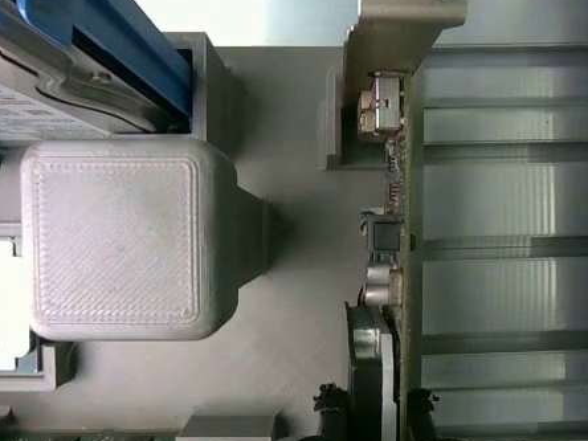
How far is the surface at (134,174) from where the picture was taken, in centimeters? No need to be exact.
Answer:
7 cm
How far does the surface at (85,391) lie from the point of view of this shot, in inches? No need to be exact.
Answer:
9 in
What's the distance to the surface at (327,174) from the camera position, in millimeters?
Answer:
212 mm
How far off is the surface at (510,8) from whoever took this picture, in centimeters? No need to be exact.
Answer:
21 cm
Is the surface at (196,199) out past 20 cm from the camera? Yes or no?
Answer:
no
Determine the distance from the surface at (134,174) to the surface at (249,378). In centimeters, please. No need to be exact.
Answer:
16 cm
